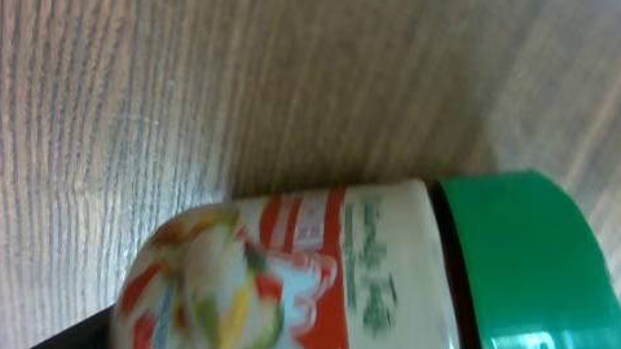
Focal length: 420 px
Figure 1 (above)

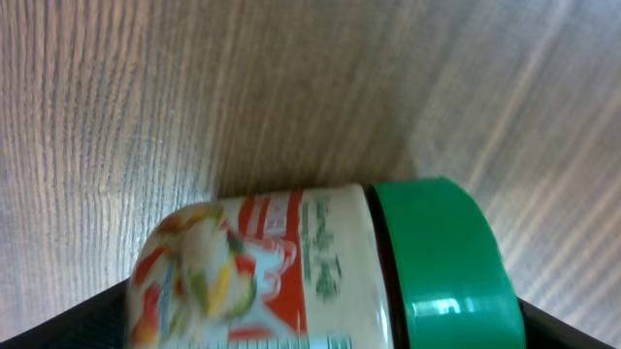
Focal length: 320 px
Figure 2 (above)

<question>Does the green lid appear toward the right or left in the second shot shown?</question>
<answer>right</answer>
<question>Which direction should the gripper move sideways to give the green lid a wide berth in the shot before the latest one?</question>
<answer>left</answer>
